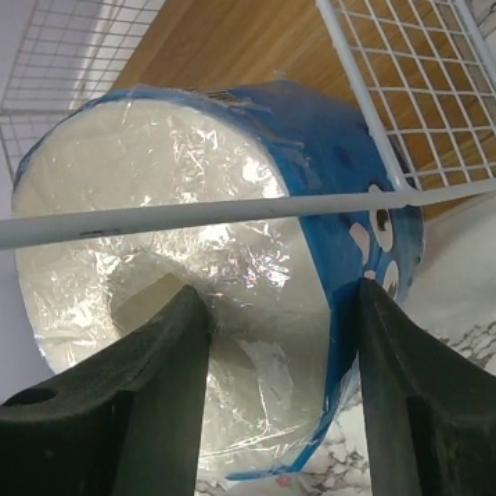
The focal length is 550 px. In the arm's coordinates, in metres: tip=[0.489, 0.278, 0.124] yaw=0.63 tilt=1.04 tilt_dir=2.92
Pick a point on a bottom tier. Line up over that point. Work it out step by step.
Bottom tier: pixel (237, 27)
Spot straight below the gripper: (287, 295)
Offset right in the image ≈ -0.134 m
Offset up in the image ≈ 0.099 m
Image right, in the arm's axes = (cos(yaw), sin(yaw)) = (cos(0.63), sin(0.63)) = (0.808, 0.589)
Image up, in the arm's axes = (-sin(yaw), cos(yaw)) = (-0.589, 0.808)
Move = offset right × image right + offset up × image up = -0.134 × (0.808, 0.589) + 0.099 × (-0.589, 0.808) = (-0.167, 0.001) m
New position = tip + move = (0.489, 0.278) + (-0.167, 0.001) = (0.322, 0.279) m
Distance to move = √((-0.167)² + 0.001²) = 0.167 m
Already lined up (within 0.02 m)? 0.167 ≥ 0.02, so no
